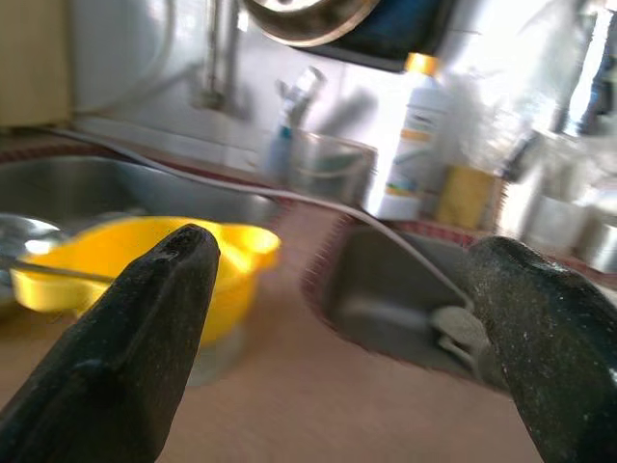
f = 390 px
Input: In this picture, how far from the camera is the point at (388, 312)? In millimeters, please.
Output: Approx. 604 mm.
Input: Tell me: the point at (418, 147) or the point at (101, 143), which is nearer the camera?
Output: The point at (418, 147).
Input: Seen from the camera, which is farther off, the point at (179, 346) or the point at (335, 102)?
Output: The point at (335, 102).
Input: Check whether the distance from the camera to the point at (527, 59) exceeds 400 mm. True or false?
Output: True.
